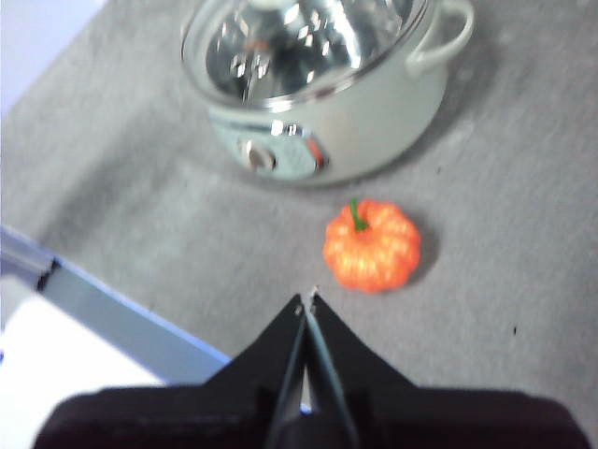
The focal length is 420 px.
Question: How far laterally do the gripper fingers have to travel to be aligned with the pumpkin in millimetres? Use a full sentence.
Answer: Measured sideways from the fingers, the position of the pumpkin is 54 millimetres right.

Question: From the tips of the fingers, how far is it to the pot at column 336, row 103 in millimetres? Use a full sentence.
Answer: The distance from the fingertips to the pot is 233 millimetres.

Question: would 90 millimetres of forward travel leave the gripper short of the pumpkin
Answer: yes

